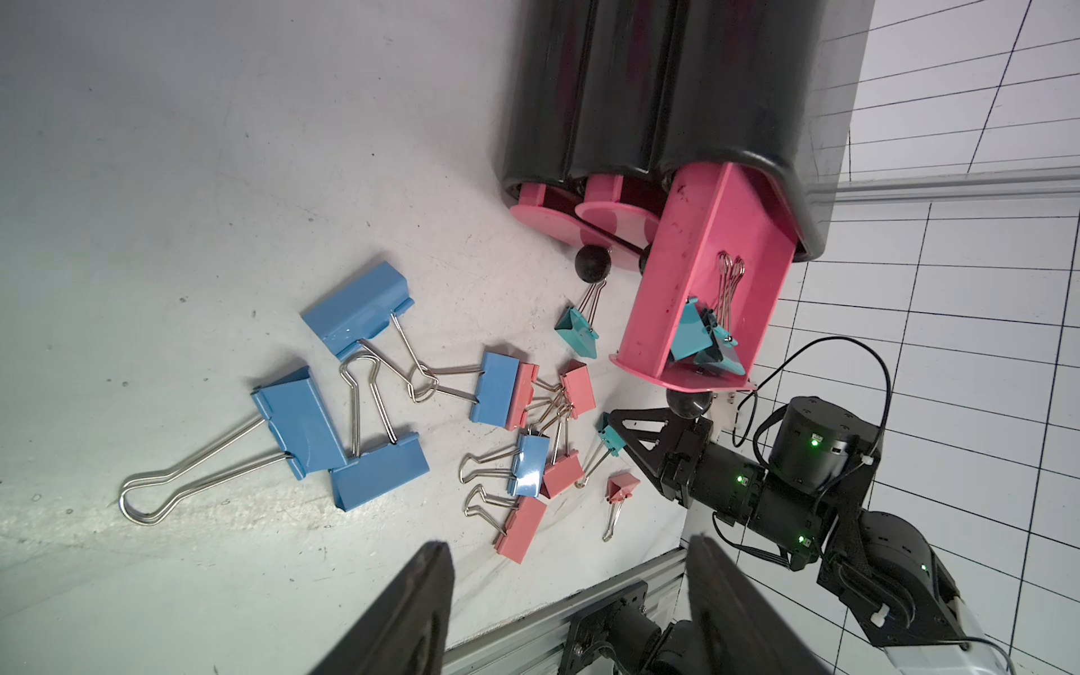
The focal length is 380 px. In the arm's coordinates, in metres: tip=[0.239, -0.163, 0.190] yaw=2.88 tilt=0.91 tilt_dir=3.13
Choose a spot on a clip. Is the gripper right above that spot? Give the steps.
Clip: at (290, 401)
Spot straight below the gripper: (312, 393)
Error right in the image ≈ -0.008 m
Error up in the image ≈ -0.003 m
Image right, in the arm's axes = (cos(yaw), sin(yaw)) = (cos(2.88), sin(2.88)) = (-0.966, 0.259)
Image up, in the arm's axes = (-sin(yaw), cos(yaw)) = (-0.259, -0.966)
Move = error right * image right + error up * image up = -0.008 * (-0.966, 0.259) + (-0.003) * (-0.259, -0.966) = (0.009, 0.001) m
Target = tip + move = (0.239, -0.163) + (0.009, 0.001) = (0.248, -0.162) m
Distance to move = sqrt(0.009^2 + 0.001^2) = 0.009 m
Lined up (within 0.02 m)? 0.009 < 0.02, so yes
